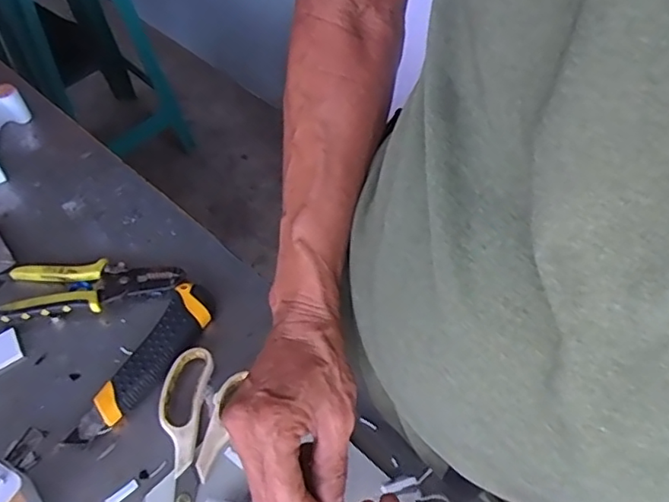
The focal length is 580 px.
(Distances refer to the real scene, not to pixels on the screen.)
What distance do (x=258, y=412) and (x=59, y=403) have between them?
0.233m

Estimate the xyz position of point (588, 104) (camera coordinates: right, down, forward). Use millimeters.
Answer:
(82, -47, 192)

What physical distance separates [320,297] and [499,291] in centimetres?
14.1

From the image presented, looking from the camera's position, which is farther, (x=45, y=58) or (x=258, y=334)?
(x=45, y=58)

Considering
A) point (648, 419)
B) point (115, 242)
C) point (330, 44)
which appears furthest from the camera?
point (115, 242)

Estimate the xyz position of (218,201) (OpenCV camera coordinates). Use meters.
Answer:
(-0.321, -0.138, 1.582)

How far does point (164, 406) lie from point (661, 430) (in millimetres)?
346

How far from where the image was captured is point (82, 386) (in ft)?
1.570

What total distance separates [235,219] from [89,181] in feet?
3.142

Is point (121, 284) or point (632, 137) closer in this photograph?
point (632, 137)

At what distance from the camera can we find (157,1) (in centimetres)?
163.7

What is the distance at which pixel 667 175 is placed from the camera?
7.73 inches

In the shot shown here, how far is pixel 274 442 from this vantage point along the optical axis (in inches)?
12.65

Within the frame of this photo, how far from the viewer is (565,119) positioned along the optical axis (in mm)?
199

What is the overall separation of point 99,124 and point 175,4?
1.405 ft

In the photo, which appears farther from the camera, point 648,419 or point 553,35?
point 648,419

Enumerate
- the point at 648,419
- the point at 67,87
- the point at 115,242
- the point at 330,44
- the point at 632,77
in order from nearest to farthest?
the point at 632,77 → the point at 648,419 → the point at 330,44 → the point at 115,242 → the point at 67,87

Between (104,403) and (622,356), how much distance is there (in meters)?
0.379

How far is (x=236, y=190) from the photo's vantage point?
160.2 centimetres

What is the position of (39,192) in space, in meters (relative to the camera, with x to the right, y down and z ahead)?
(-0.317, -0.063, 0.604)

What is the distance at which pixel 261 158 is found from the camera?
5.497ft

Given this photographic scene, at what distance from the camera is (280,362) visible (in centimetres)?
35.0

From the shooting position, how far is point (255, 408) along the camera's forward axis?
0.331m
